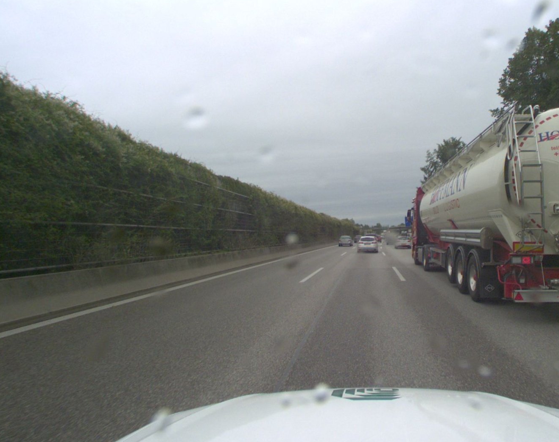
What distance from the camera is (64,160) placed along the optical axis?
10.6 metres

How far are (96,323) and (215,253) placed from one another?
35.9 ft

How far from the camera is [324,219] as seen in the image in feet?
198

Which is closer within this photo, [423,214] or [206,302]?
[206,302]

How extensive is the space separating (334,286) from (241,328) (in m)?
5.46

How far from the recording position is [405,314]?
24.5 feet

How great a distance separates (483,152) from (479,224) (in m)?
1.76

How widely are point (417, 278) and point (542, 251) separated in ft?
26.0

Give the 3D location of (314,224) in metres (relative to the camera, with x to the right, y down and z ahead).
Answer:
(4.55, 0.47, 49.21)

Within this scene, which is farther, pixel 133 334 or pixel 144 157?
pixel 144 157

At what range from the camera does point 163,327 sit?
7.44 m

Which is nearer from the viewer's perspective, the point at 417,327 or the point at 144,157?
the point at 417,327

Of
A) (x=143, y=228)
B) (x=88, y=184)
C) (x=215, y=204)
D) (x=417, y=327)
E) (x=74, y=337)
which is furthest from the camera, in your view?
(x=215, y=204)

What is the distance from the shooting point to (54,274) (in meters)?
9.65

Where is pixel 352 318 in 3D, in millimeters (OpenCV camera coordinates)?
(1383, 1779, 7422)

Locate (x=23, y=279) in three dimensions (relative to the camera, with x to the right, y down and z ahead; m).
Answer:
(-4.69, 1.12, 8.92)

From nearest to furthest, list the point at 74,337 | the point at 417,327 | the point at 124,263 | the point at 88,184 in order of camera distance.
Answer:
1. the point at 417,327
2. the point at 74,337
3. the point at 88,184
4. the point at 124,263

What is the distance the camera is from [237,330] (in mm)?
7015

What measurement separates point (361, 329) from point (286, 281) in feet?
24.7

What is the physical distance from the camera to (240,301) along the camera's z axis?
10045 millimetres

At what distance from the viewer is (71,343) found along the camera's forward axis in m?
6.62

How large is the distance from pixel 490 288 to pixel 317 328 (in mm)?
3543

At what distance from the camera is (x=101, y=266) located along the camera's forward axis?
38.9ft
